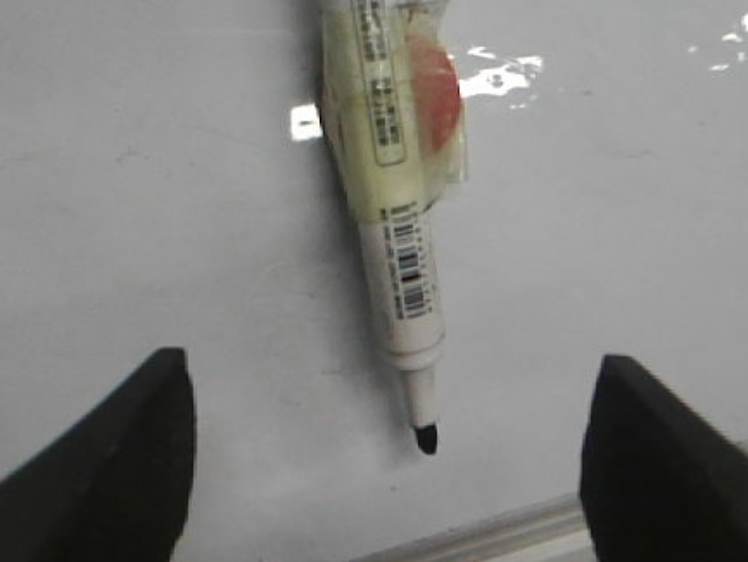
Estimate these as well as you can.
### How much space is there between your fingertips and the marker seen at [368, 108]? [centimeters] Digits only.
6.6

